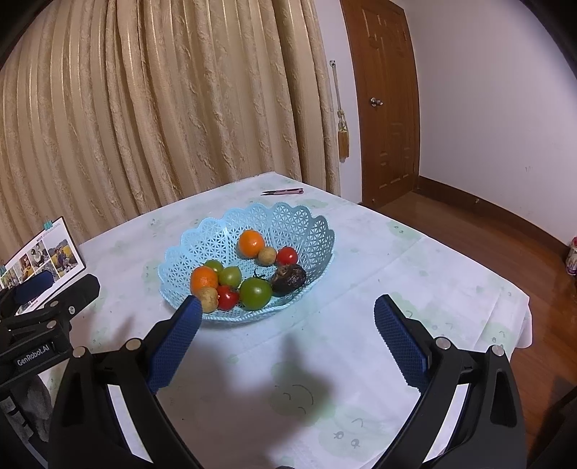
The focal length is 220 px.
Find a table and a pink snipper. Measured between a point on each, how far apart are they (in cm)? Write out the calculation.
Table: pixel (360, 288), depth ≈ 23.7 cm
Pink snipper: pixel (284, 191), depth ≈ 51.5 cm
Offset across the image ≈ 18.7 cm
Depth offset = 51.5 − 23.7 = 27.8 cm
Total distance = √(offset across the image² + depth offset²) = √(18.7² + 27.8²) = 33.5 cm
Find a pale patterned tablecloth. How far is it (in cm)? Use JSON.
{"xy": [414, 274], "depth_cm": 23.8}
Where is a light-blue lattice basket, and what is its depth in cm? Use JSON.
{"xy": [306, 231], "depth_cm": 29.3}
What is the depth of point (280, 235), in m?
0.321
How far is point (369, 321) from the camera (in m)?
0.197
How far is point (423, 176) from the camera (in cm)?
204.4
